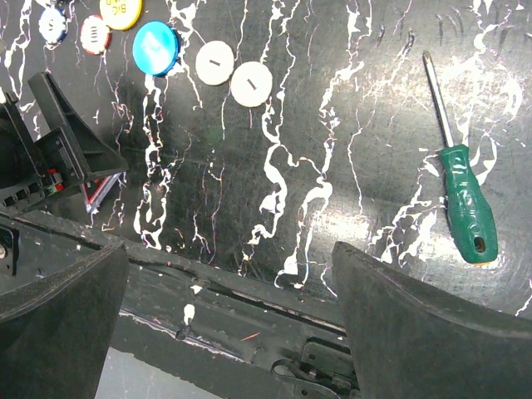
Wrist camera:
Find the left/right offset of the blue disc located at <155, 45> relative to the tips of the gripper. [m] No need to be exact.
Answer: 0.07 metres left.
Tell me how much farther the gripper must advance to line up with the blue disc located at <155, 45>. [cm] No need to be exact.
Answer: ~27 centimetres.
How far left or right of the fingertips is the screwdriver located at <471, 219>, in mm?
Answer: 170 millimetres right.
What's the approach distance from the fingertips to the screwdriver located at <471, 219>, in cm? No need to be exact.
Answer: ~7 centimetres.
